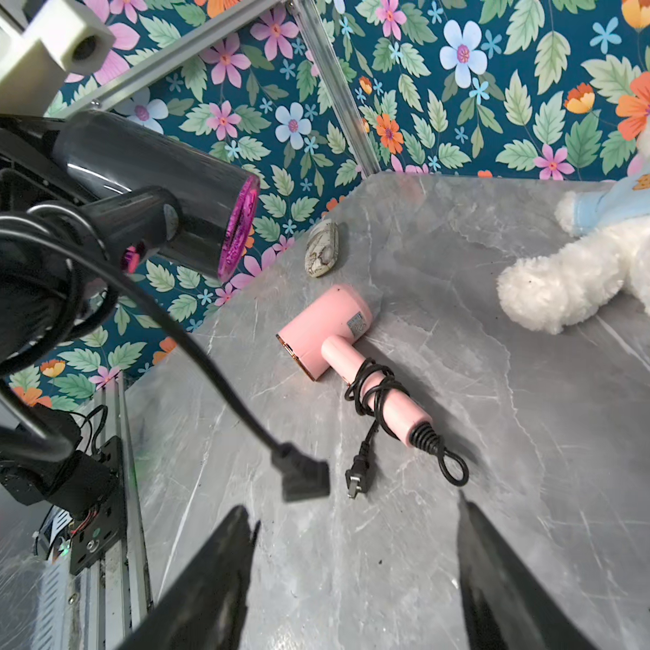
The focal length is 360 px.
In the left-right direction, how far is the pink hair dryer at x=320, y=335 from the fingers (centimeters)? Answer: left by 3.0cm
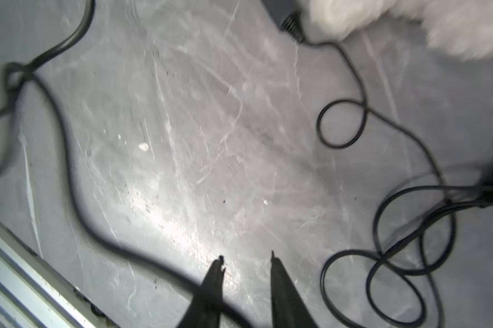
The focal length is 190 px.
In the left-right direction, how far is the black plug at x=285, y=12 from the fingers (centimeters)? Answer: right by 5.2cm
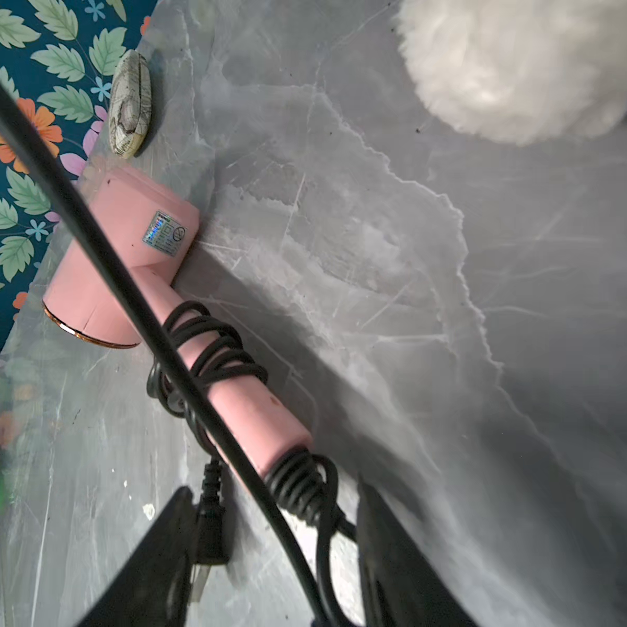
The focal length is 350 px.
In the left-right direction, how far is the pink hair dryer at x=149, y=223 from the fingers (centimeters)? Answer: left by 8.0cm
